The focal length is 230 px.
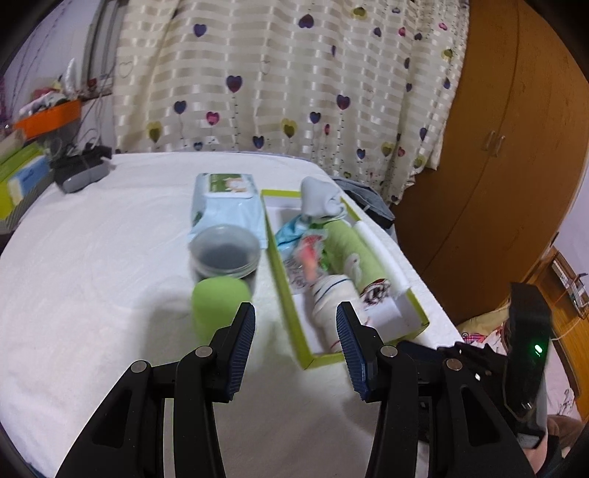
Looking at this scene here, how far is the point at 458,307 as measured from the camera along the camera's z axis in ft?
2.638

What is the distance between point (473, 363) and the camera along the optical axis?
14.0 cm

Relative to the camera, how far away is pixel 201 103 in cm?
57.2

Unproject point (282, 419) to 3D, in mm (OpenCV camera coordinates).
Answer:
(-10, 141, 149)

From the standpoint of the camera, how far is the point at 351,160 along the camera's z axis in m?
0.922

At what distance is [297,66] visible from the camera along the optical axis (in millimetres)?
581

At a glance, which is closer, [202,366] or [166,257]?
[202,366]

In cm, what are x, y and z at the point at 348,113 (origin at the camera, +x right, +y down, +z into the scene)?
(22.2, -55.5, 78.5)

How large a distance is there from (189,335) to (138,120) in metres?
0.671

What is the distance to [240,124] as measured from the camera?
2.249ft

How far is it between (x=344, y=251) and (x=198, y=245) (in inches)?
6.15

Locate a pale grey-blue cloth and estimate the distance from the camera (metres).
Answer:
[317, 197], 0.260 metres

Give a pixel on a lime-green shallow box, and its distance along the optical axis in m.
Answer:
(313, 362), 0.179 m

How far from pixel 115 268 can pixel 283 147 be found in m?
0.732

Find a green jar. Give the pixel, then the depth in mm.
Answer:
[217,302], 161 mm

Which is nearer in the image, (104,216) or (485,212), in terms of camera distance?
(104,216)

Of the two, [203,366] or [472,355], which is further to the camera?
[472,355]

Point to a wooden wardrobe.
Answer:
[497,147]

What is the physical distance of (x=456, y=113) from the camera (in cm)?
68.3

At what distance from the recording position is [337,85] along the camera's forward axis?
0.693 meters

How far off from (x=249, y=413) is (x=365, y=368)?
13.6 cm

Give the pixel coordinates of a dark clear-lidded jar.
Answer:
[225,252]
